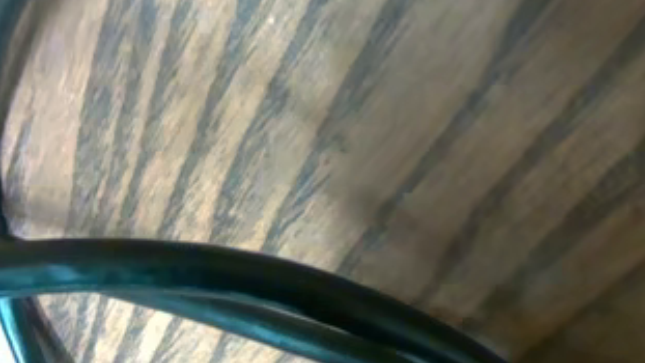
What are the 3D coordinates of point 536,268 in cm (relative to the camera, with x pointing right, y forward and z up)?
(2.5, 7.7, -1.0)

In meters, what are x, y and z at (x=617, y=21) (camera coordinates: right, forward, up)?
(0.028, 0.060, 0.015)

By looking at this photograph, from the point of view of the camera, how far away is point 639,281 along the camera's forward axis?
2.78 inches

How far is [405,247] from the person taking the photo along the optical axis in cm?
8.6

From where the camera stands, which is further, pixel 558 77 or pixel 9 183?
pixel 9 183

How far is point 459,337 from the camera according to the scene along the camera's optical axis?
3.33 inches

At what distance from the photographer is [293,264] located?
86 millimetres

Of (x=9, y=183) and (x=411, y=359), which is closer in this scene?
(x=411, y=359)

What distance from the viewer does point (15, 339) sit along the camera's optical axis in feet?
0.47

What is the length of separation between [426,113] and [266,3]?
23 mm

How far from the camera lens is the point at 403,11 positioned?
0.07 meters

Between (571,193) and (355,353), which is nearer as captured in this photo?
(571,193)

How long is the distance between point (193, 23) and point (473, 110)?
0.04 metres

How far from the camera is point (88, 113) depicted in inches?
4.19

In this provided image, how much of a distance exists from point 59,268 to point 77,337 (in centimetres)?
6.3

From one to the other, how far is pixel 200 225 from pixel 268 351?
0.02 metres

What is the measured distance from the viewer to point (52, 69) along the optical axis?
0.348 ft

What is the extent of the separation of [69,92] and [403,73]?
56mm

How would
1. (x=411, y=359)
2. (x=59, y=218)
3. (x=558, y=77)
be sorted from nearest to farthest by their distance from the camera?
(x=558, y=77) → (x=411, y=359) → (x=59, y=218)

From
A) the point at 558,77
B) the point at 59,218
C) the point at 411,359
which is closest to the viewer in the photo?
the point at 558,77

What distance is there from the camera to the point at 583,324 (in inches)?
3.05

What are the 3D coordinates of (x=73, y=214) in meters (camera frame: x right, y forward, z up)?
(-0.041, 0.121, -0.006)

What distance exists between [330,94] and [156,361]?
7.2cm
